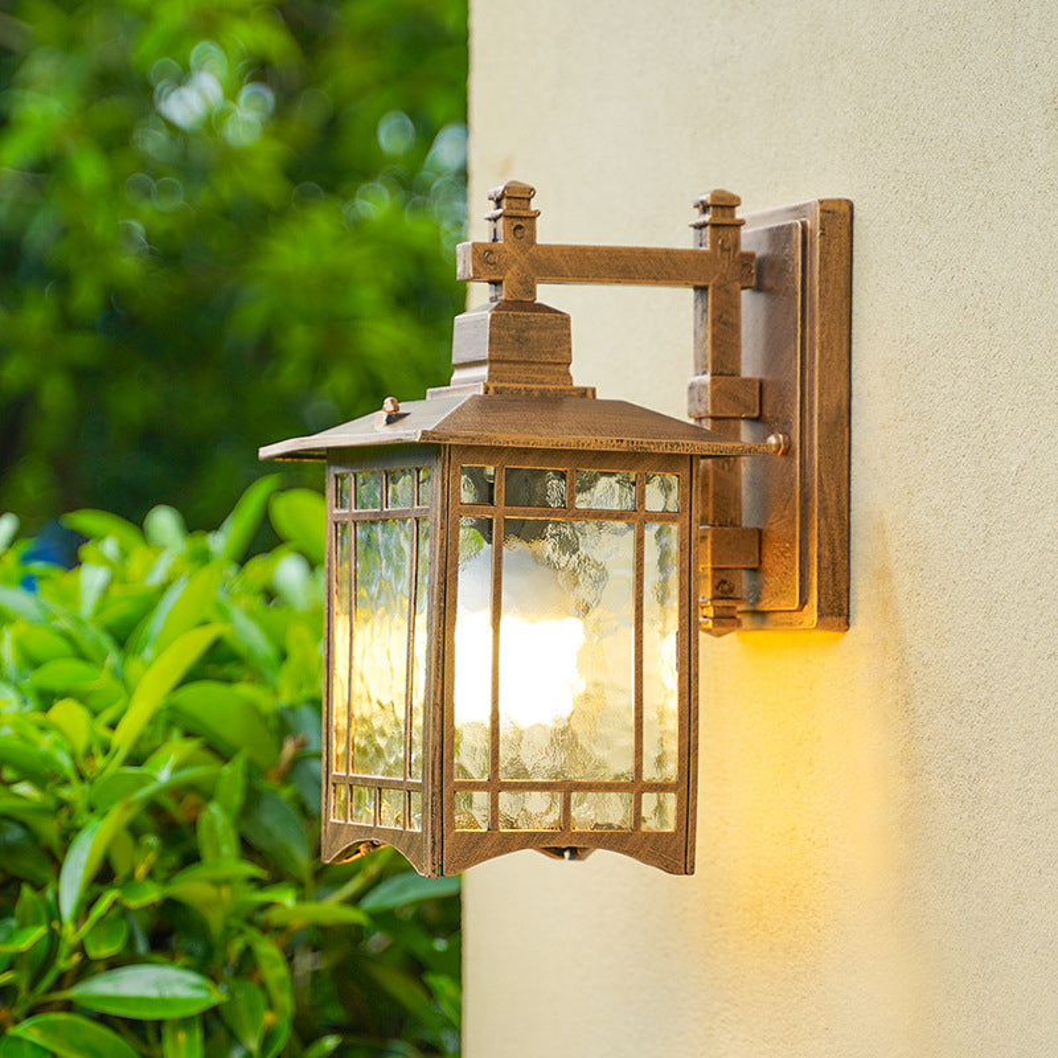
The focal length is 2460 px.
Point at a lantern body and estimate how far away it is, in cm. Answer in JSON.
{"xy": [509, 655], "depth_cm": 99.3}
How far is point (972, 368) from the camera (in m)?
1.00
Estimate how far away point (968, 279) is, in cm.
100.4
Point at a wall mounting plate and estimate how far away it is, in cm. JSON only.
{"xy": [800, 413], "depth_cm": 107.4}
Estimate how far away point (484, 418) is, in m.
0.97
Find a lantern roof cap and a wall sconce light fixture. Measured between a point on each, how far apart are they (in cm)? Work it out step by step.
Lantern roof cap: at (516, 427), depth ≈ 97.0 cm
Wall sconce light fixture: at (578, 548), depth ≈ 99.9 cm
Gap across the image ≈ 5.4 cm
Depth gap = 99.9 - 97.0 = 2.9 cm
Total distance = sqrt(gap across the image^2 + depth gap^2) = sqrt(5.4^2 + 2.9^2) = 6.1 cm
